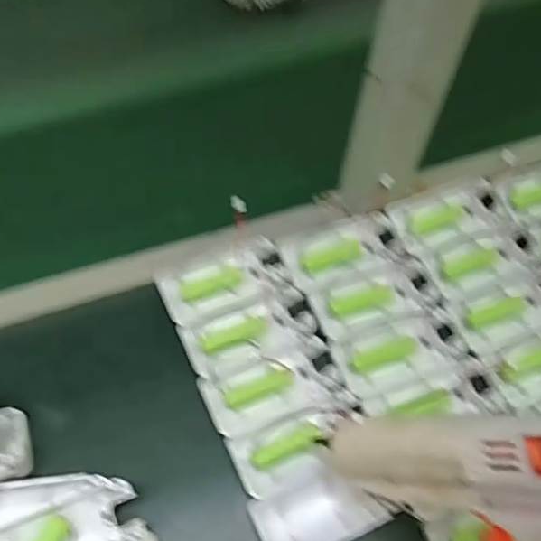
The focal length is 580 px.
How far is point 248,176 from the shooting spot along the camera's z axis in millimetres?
684

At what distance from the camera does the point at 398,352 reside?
43.3cm

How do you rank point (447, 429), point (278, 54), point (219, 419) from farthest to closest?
point (278, 54), point (219, 419), point (447, 429)

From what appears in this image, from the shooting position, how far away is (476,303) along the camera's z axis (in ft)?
1.478

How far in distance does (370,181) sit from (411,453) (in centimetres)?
21.0

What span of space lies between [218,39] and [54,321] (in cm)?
37.1

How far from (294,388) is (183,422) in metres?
0.083

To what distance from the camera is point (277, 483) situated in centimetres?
38.3

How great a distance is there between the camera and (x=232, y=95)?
660 millimetres

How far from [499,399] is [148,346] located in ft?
0.836

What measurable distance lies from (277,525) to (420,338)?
0.172m

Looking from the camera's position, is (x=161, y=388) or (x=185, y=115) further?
(x=185, y=115)

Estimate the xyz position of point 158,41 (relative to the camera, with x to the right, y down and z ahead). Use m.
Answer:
(-0.125, -0.253, 0.655)

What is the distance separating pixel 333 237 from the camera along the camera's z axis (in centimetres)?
47.0

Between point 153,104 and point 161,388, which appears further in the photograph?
point 153,104

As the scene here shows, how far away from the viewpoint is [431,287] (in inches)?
17.68

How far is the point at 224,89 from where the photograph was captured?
25.98 inches

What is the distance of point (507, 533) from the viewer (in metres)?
0.293

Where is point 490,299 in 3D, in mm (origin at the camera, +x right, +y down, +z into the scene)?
(167, 23, 450)

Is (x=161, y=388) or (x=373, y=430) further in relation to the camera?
(x=161, y=388)

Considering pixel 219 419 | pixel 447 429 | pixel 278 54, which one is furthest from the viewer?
pixel 278 54

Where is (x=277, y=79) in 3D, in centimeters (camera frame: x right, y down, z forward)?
(0.7, -20.5, 64.4)

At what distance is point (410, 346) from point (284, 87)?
34.2 centimetres
